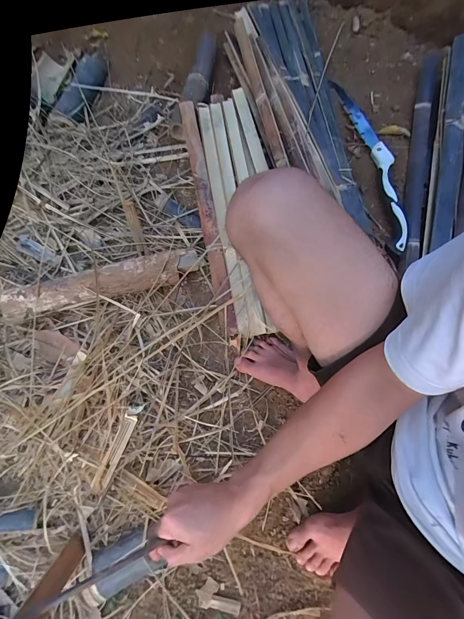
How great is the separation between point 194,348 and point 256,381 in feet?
0.507

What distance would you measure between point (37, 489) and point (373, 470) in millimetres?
606

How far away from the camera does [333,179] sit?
0.783m

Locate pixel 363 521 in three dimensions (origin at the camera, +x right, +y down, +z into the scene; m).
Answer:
(0.170, 0.274, 0.404)

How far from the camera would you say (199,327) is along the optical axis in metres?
0.708

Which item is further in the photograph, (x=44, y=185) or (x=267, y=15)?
(x=267, y=15)

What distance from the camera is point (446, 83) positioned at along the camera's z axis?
0.905m

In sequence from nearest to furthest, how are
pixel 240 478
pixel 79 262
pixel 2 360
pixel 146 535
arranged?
pixel 240 478 → pixel 146 535 → pixel 2 360 → pixel 79 262

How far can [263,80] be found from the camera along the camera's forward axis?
0.855 metres

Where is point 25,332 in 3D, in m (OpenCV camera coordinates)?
(-0.466, 0.051, 0.706)

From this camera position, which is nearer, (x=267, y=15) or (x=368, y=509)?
(x=368, y=509)

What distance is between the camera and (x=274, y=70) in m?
0.925

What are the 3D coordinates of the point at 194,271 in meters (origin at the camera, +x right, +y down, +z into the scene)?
(-0.093, -0.094, 0.771)

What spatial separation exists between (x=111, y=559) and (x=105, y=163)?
2.922 ft

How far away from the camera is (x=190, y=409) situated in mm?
646

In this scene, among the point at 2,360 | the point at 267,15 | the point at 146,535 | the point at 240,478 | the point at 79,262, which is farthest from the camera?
the point at 267,15

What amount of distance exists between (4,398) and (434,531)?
764mm

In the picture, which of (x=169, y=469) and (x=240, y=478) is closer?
(x=240, y=478)

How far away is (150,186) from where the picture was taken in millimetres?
830

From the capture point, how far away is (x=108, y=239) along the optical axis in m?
0.779

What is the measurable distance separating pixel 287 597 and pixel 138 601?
26.5 cm

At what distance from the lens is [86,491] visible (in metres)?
0.600

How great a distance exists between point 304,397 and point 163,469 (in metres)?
0.312
